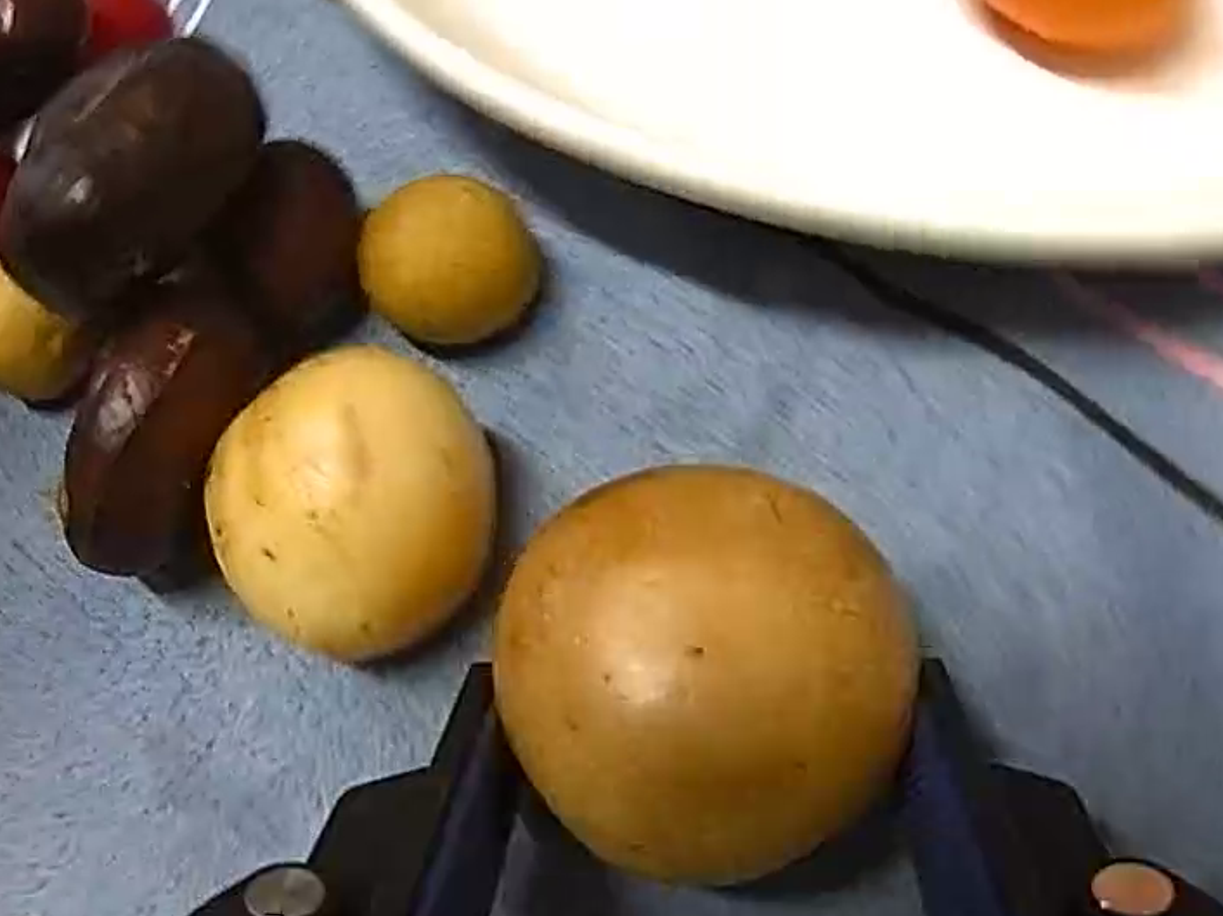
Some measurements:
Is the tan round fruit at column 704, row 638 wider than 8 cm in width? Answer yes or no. No.
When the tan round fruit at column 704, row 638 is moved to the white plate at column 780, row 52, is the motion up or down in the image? Up.
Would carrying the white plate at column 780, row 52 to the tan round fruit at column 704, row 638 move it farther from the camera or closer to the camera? Closer.
